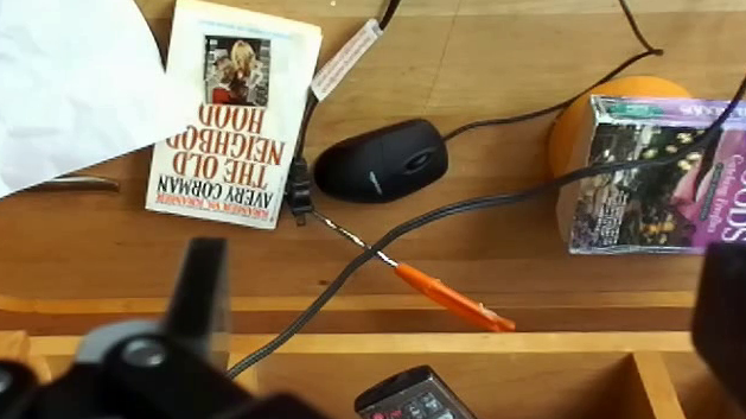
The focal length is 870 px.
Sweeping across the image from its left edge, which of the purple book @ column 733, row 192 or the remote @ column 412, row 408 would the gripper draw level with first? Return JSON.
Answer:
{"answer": "the remote"}
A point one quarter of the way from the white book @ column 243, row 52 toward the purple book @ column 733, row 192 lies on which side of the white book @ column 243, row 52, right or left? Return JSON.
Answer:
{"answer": "right"}
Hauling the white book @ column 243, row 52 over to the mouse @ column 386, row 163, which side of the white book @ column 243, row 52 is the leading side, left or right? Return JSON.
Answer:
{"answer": "right"}
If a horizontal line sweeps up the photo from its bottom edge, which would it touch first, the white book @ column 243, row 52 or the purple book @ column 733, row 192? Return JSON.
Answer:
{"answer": "the purple book"}
